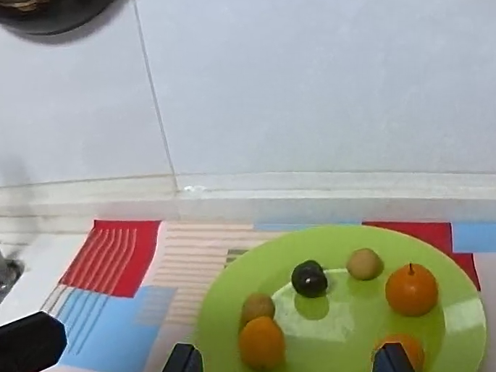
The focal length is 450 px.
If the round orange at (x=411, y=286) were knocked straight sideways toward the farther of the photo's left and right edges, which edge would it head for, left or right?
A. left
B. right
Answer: A
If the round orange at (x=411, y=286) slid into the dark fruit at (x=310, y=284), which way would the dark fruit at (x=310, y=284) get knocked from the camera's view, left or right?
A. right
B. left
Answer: B
